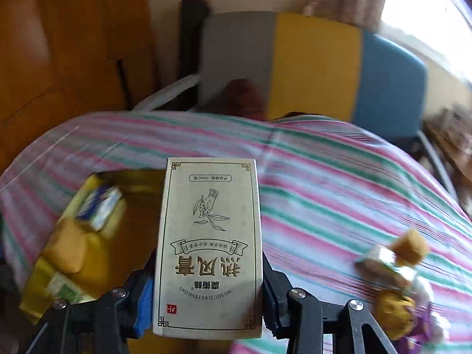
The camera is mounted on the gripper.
Operator: Any idea how wide the beige box is?
Robot: 0.051 m
Operator: Depth of the beige box from the viewer?
Robot: 0.096 m
